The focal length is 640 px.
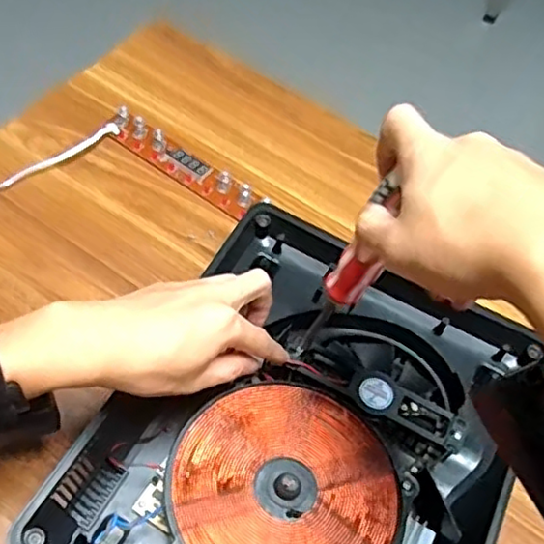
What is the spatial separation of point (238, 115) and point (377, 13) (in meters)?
1.94

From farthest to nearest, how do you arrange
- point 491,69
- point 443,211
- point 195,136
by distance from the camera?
point 491,69 → point 195,136 → point 443,211

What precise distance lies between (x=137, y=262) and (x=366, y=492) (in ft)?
0.94

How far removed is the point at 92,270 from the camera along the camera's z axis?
566 millimetres

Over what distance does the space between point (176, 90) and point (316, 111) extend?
0.504 ft

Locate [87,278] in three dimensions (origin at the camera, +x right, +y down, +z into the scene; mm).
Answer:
(-165, 6, 563)

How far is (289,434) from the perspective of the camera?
44.2 cm

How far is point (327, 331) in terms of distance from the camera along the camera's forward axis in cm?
52.4

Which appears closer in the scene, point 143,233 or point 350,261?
point 350,261

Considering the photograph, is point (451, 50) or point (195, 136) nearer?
point (195, 136)

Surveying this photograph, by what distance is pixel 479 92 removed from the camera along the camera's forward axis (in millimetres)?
2259

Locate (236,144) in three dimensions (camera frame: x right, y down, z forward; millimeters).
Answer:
(-39, -131, 685)

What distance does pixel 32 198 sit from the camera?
59.8 cm

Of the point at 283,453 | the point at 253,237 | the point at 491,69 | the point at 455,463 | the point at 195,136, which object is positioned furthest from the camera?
the point at 491,69

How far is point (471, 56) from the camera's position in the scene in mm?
2301

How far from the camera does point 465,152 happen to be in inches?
12.04

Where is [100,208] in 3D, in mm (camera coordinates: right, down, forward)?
(-164, -60, 608)

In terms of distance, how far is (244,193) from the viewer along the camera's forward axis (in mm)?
623

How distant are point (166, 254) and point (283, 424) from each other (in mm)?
216

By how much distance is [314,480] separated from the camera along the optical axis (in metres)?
0.42

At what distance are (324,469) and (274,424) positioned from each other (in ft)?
0.15

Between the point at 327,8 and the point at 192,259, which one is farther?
the point at 327,8

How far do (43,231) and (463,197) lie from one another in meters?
0.41
